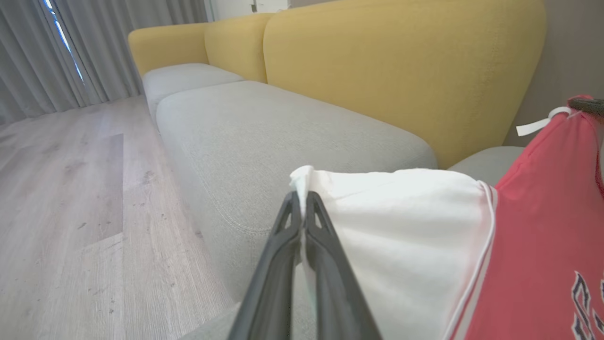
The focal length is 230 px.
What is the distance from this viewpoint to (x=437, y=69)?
22.21 inches

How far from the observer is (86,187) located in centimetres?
109.0

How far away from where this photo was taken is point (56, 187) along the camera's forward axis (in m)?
1.104

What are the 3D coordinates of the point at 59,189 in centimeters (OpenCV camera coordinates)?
(-120.6, 4.3, 108.9)

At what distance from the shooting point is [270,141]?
21.90 inches

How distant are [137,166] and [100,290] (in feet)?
2.554

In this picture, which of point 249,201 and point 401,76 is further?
point 401,76

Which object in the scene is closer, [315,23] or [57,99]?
[315,23]

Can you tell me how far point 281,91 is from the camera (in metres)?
1.010

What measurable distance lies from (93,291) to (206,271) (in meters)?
0.327

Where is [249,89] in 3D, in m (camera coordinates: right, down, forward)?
(-0.235, -0.406, 1.031)

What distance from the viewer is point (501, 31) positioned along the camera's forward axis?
0.463 metres

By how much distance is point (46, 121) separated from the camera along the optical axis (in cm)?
207.3

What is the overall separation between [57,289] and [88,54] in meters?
2.760

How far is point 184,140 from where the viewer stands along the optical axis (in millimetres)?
657

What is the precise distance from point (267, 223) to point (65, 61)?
10.647 ft

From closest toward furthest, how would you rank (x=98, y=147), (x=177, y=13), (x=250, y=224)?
(x=250, y=224)
(x=98, y=147)
(x=177, y=13)
